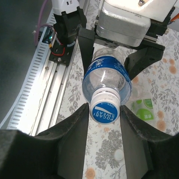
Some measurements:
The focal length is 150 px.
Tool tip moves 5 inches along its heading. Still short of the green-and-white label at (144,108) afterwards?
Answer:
yes
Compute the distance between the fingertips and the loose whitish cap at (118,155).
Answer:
15.5 inches
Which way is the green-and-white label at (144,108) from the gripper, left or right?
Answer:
right
